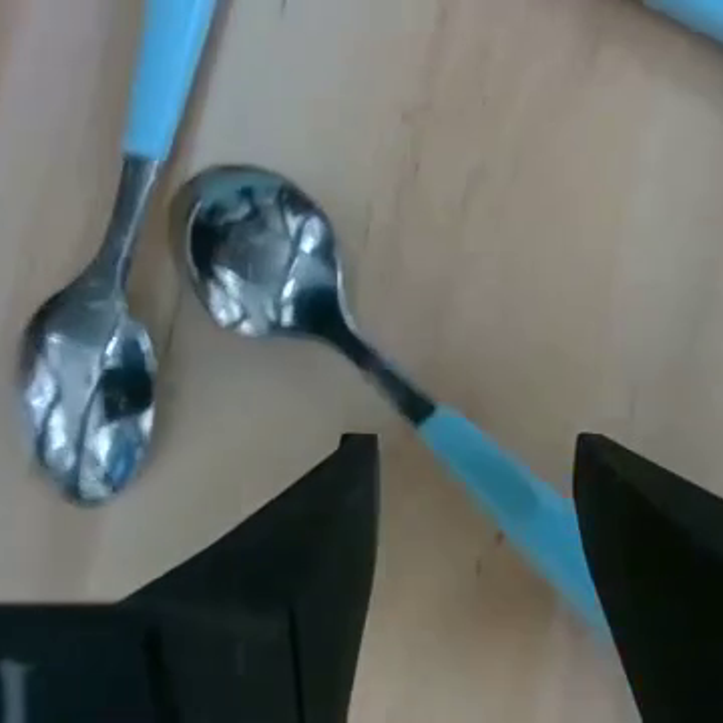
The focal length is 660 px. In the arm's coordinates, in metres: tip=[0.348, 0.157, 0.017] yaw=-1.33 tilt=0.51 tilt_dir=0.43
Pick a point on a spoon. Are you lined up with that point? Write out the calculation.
Spoon: pixel (254, 231)
Where the gripper would land: (493, 464)
Offset right in the image ≈ -0.045 m
Offset up in the image ≈ 0.044 m
Image right, in the arm's axes = (cos(yaw), sin(yaw)) = (cos(-1.33), sin(-1.33)) = (0.238, -0.971)
Image up, in the arm's axes = (-sin(yaw), cos(yaw)) = (0.971, 0.238)
Move = offset right × image right + offset up × image up = -0.045 × (0.238, -0.971) + 0.044 × (0.971, 0.238) = (0.032, 0.054) m
Target = tip + move = (0.348, 0.157) + (0.032, 0.054) = (0.380, 0.211) m
Length of the move = √(0.032² + 0.054²) = 0.063 m
Lined up (within 0.02 m)? 0.063 ≥ 0.02, so no
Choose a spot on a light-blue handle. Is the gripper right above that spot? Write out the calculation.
Light-blue handle: pixel (141, 143)
Where the gripper would land: (493, 464)
Offset right in the image ≈ -0.069 m
Offset up in the image ≈ 0.063 m
Image right, in the arm's axes = (cos(yaw), sin(yaw)) = (cos(-1.33), sin(-1.33)) = (0.238, -0.971)
Image up, in the arm's axes = (-sin(yaw), cos(yaw)) = (0.971, 0.238)
Move = offset right × image right + offset up × image up = -0.069 × (0.238, -0.971) + 0.063 × (0.971, 0.238) = (0.045, 0.082) m
Target = tip + move = (0.348, 0.157) + (0.045, 0.082) = (0.393, 0.239) m
Length of the move = √(0.045² + 0.082²) = 0.094 m
Lined up (within 0.02 m)? 0.094 ≥ 0.02, so no
